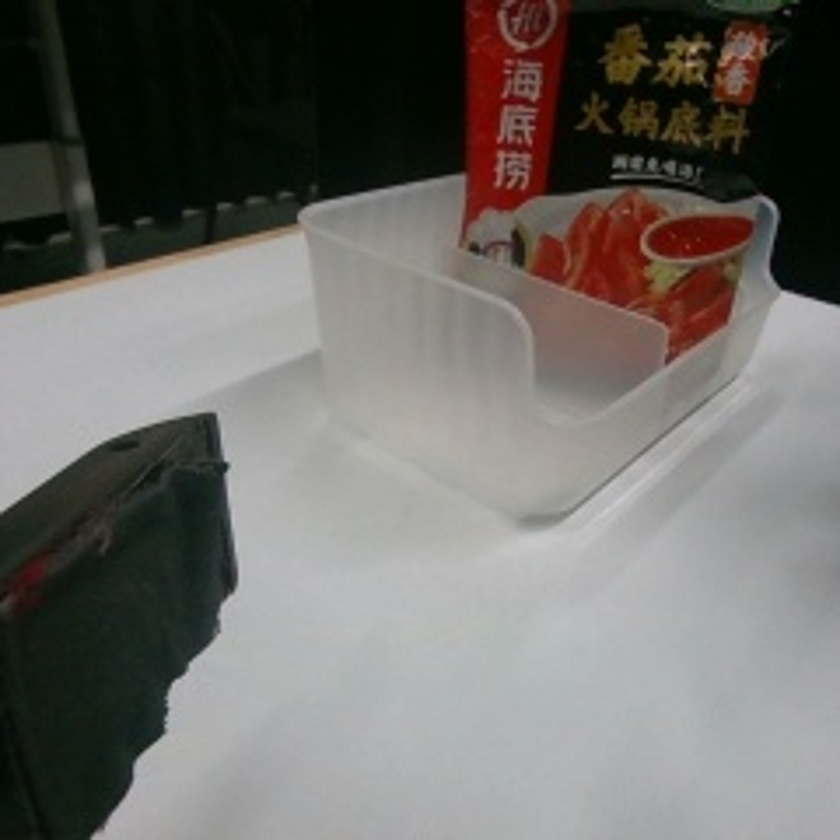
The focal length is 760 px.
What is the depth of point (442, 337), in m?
0.27
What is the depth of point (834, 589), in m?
0.29
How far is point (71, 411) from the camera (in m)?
0.33
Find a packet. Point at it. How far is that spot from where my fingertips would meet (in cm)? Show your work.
Where the fingertips would meet: pixel (597, 471), depth ≈ 11.4 cm
Packet: pixel (621, 89), depth ≈ 33.8 cm
Forward = object depth - fingertip depth = 33.8 - 11.4 = 22.4 cm
Right of the fingertips ≈ 3.0 cm
Down from the fingertips ≈ -15.5 cm
Straight-line distance = sqrt(forward^2 + right^2 + down^2) = sqrt(22.4^2 + 3.0^2 + (-15.5)^2) = 27.4 cm
